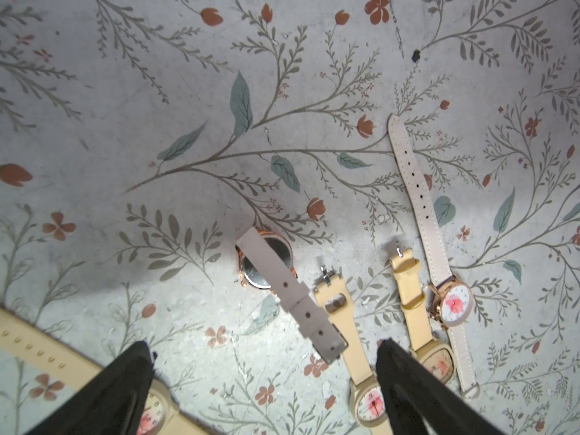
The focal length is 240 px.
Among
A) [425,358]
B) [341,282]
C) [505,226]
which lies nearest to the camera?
[341,282]

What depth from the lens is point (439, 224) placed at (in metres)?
0.182

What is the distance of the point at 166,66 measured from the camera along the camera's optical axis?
11.4cm

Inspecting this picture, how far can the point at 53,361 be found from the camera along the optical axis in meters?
0.112

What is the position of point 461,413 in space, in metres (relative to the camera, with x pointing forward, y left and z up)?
(0.062, -0.041, -0.044)

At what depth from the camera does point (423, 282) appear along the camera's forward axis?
0.593ft

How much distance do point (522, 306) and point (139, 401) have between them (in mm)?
283

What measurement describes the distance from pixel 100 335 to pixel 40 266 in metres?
0.043

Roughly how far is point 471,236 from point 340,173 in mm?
117

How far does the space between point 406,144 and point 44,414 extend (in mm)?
247

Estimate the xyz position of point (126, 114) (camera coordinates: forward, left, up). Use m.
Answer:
(0.111, 0.079, 0.046)

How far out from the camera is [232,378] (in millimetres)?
145

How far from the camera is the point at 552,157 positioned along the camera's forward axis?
0.210 metres

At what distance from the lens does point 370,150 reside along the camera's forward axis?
0.156 m

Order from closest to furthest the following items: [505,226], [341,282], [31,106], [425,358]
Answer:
[31,106] → [341,282] → [425,358] → [505,226]

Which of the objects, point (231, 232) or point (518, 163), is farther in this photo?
point (518, 163)

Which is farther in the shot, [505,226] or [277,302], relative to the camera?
[505,226]

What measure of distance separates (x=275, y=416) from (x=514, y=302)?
210 mm

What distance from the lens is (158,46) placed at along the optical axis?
112 millimetres

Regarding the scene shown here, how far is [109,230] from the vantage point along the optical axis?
0.376 feet

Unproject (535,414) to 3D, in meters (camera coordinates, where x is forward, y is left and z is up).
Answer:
(0.244, -0.223, -0.169)

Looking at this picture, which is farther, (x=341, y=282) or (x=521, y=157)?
(x=521, y=157)

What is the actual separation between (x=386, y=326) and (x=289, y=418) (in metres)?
0.087
